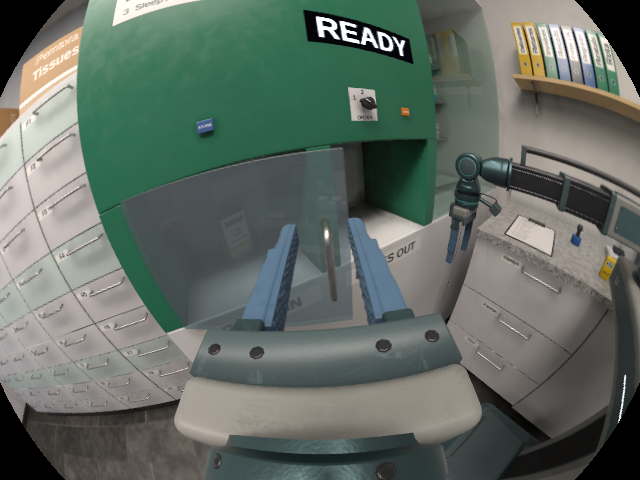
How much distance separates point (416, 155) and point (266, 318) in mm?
620

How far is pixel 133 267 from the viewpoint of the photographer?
26.2 cm

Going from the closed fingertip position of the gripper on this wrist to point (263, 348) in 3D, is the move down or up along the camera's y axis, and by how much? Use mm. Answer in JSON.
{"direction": "down", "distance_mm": 40}

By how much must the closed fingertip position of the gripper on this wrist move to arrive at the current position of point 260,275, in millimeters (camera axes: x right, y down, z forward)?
(-34, 26, -61)

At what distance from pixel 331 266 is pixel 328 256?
1.4 centimetres

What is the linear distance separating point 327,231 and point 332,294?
0.276ft

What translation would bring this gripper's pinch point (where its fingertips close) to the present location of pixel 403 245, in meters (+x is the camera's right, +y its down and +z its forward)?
(0.243, 0.024, 0.420)

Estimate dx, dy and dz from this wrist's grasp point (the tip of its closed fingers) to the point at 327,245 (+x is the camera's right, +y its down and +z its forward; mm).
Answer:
(6, 13, 55)

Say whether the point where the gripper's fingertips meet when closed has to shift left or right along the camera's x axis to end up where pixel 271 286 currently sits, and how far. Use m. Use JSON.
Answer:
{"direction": "left", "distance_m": 0.026}

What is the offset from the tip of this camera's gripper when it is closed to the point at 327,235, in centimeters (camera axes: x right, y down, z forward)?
(0.6, 0.3, 5.5)

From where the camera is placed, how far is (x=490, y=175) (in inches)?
13.07

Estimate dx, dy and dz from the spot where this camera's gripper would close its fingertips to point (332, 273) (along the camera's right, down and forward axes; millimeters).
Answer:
(12, 46, 73)

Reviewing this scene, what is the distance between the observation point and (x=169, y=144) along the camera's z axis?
23.4cm

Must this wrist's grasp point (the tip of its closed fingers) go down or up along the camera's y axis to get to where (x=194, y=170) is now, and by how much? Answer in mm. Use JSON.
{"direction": "up", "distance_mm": 98}

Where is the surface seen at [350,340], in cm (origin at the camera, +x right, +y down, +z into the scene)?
(0.9, 2.9, 5.6)

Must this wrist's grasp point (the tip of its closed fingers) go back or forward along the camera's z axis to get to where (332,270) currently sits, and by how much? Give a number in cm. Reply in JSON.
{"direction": "forward", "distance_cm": 7.1}

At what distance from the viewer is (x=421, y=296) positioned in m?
0.80

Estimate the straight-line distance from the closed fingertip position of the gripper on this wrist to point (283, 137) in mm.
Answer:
230

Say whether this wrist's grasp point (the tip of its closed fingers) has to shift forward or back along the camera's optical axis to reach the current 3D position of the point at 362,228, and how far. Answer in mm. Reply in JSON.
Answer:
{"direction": "back", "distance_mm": 24}

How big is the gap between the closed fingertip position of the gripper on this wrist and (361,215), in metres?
0.60
